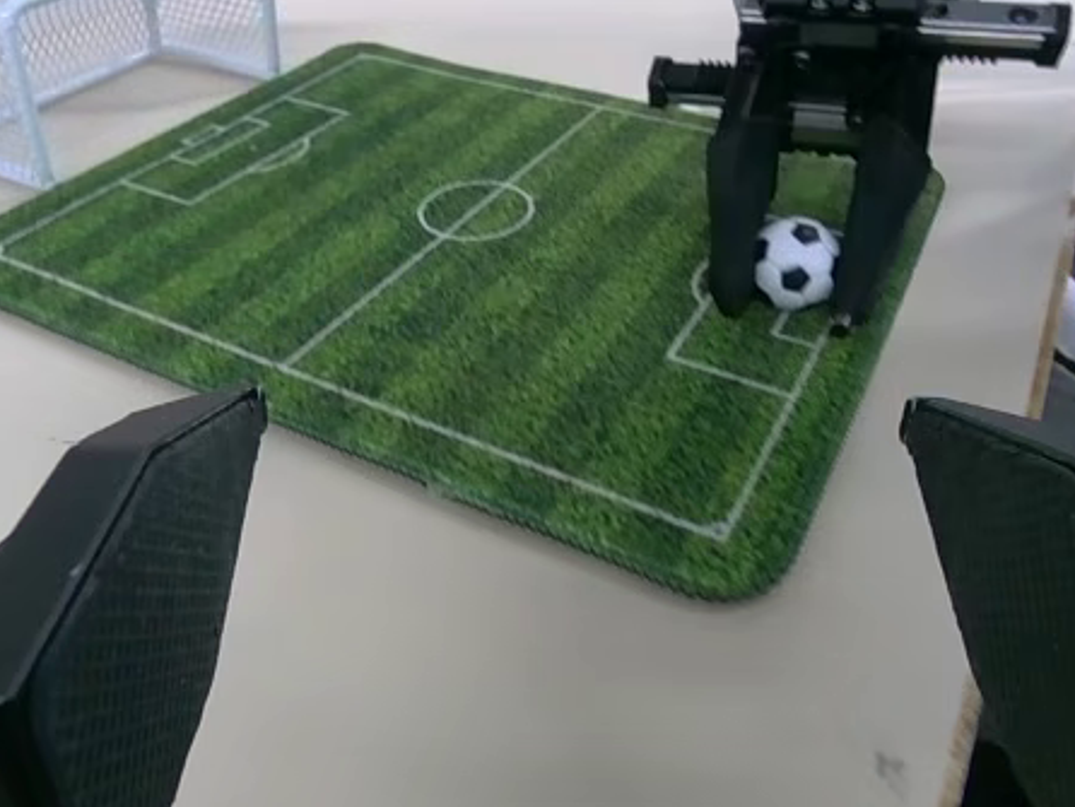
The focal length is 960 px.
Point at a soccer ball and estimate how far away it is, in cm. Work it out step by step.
Position in the image: (799, 249)
Endpoints: (796, 218), (796, 309)
Size in the image = 309 - 218 = 91 px
Actual size ≈ 2.2 cm
Depth = focal length · actual size / size in the image = 960 · 2.2 / 91 = 23.2 cm
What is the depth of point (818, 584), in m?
0.162
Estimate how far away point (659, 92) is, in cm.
27.9
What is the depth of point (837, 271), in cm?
21.9
